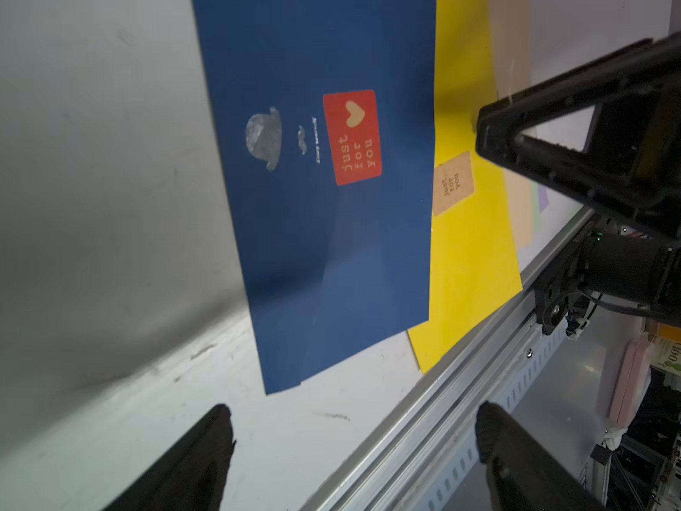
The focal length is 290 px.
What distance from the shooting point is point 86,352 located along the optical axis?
11.0cm

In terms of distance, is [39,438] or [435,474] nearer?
[39,438]

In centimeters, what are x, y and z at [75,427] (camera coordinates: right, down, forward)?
(-9.5, 5.8, 11.3)

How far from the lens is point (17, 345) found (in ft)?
0.33

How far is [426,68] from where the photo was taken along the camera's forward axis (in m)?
0.16

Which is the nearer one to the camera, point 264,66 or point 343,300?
point 264,66

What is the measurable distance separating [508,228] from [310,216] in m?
0.18

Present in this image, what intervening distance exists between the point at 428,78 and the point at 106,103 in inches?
5.75

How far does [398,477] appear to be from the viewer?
0.729ft

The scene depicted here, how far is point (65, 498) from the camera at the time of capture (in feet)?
0.38

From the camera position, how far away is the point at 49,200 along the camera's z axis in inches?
3.83

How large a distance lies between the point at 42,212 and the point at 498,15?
0.813 feet

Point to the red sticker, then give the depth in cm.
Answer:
(351, 136), 14.4 cm

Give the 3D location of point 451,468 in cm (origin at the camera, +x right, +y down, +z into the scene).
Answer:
(10.0, 17.9, 25.6)

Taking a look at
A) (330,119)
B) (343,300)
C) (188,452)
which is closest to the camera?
(188,452)

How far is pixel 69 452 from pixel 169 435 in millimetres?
31

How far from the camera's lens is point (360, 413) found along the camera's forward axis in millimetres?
187

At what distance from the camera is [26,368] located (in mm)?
103
